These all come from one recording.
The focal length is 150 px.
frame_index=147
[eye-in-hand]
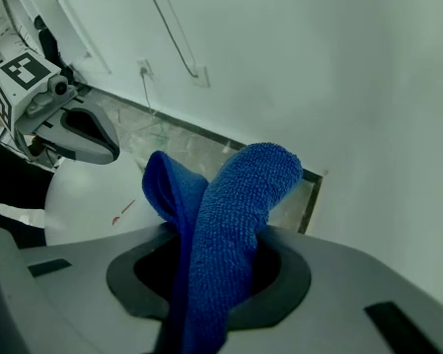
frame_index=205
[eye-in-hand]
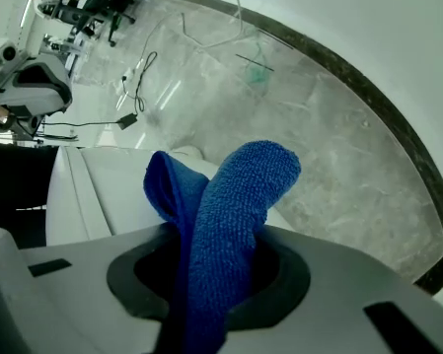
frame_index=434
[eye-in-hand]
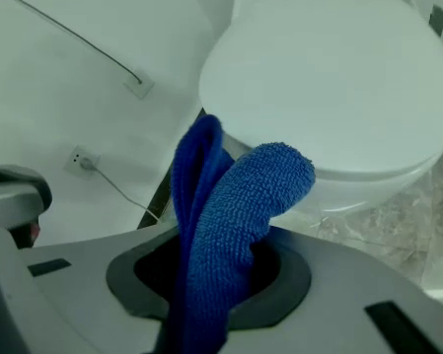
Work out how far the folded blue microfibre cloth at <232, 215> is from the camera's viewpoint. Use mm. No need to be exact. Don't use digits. Sixty-nine millimetres.
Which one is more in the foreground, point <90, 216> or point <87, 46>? Point <87, 46>.
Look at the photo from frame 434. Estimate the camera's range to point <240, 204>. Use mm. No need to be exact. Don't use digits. Seventy-one millimetres.
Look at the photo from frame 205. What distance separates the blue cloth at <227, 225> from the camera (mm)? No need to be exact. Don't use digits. Seventy millimetres.
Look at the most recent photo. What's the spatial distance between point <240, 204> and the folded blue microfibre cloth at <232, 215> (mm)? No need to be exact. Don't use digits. Six millimetres.
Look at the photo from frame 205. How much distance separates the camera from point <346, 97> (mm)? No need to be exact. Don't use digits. Three hundred six millimetres.
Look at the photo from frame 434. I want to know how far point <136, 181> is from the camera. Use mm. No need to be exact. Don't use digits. Five hundred forty-four millimetres.
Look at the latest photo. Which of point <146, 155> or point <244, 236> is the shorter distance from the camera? Point <244, 236>.
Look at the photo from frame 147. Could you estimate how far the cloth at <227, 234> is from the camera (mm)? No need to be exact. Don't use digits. Sixty-nine millimetres.
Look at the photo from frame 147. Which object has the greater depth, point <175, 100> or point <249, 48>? Point <175, 100>.
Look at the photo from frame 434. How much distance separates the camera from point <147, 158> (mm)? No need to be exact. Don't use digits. Five hundred fifty-seven millimetres.
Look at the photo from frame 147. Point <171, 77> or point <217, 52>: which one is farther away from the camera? Point <171, 77>.
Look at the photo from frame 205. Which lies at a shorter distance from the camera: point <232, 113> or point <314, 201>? Point <314, 201>.
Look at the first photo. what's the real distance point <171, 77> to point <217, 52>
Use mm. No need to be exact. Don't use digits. Two hundred ninety-one millimetres.
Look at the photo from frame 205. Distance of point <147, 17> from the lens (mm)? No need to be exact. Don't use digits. Six hundred sixty-seven millimetres.
